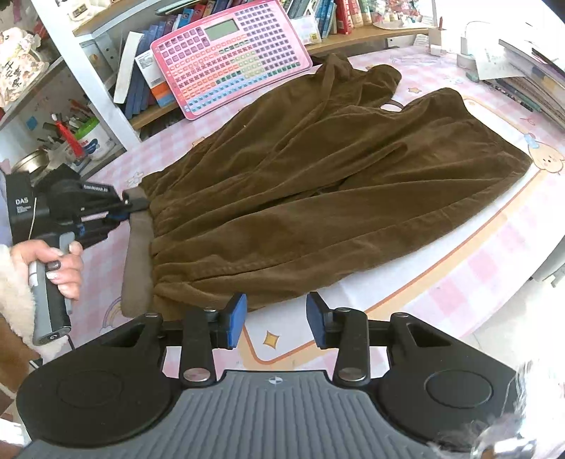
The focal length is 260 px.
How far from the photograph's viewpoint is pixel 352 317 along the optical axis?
0.09 m

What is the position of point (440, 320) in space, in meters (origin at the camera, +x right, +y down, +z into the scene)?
(0.134, 0.069, 0.175)

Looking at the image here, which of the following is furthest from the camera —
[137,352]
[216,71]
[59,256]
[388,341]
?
[216,71]

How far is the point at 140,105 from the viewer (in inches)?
20.81

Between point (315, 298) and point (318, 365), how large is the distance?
10.1 cm

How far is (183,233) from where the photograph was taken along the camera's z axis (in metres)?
0.26

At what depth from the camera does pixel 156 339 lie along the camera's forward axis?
7.3cm

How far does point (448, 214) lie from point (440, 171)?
54mm

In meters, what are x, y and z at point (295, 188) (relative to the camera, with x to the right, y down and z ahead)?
(0.021, -0.048, 0.262)

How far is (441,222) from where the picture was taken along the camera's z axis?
21.3 centimetres

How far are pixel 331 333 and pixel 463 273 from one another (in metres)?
0.18

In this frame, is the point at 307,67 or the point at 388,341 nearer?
the point at 388,341

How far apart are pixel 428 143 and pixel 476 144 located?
0.250ft

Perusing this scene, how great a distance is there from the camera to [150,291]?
236mm

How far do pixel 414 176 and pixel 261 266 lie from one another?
181mm

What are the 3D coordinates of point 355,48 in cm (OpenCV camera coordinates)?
(21.2, -49.3, 54.4)

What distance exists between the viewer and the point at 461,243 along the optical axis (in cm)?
20.4

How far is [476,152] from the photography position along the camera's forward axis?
0.24 meters

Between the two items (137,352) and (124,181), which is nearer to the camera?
(137,352)

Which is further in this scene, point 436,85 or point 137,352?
point 436,85

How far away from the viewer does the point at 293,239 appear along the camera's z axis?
0.757ft

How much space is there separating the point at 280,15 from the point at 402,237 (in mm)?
559

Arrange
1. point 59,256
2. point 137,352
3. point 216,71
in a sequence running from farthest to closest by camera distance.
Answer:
point 216,71, point 59,256, point 137,352
